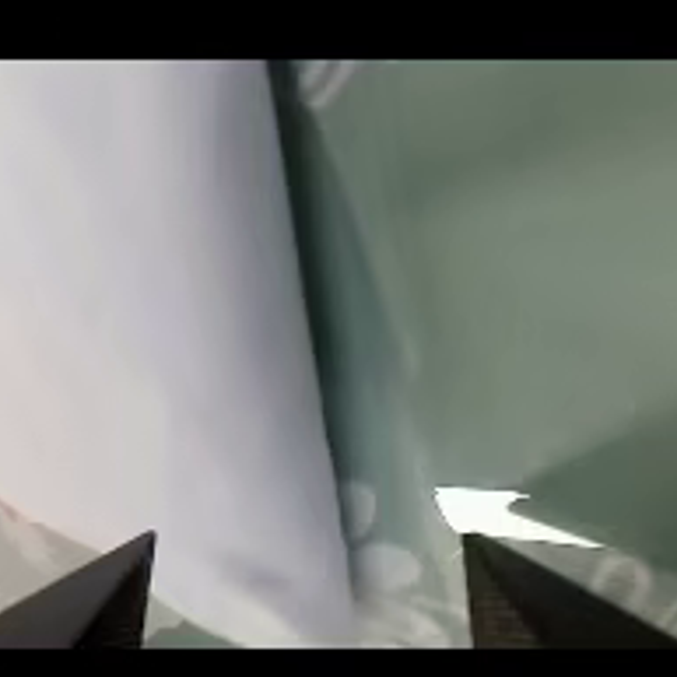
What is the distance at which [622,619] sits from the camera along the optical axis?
14.3 cm

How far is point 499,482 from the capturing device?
0.17 m

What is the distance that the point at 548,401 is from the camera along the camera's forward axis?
5.79 inches

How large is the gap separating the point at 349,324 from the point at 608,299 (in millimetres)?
64

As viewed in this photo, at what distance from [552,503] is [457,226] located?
0.190 feet

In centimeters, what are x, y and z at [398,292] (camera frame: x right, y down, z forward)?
(1.2, -0.9, 16.3)

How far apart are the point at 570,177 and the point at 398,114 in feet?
0.11

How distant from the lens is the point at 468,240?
5.65 inches

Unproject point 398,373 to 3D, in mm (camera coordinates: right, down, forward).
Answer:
(13, 8, 174)

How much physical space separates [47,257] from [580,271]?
15.7 centimetres

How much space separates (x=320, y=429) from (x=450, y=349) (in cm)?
5.5

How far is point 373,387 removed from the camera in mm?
182

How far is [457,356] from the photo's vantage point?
0.16 m

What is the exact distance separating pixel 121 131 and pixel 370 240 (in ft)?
0.22

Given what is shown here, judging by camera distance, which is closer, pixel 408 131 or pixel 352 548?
pixel 408 131

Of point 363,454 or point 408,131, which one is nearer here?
point 408,131

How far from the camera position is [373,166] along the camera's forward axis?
15.3 cm

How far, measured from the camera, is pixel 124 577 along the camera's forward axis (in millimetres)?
162

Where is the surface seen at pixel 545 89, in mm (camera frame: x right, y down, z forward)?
(30, -36, 122)

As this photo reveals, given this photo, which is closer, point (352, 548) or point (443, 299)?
point (443, 299)

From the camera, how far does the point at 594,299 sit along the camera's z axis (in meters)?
0.13
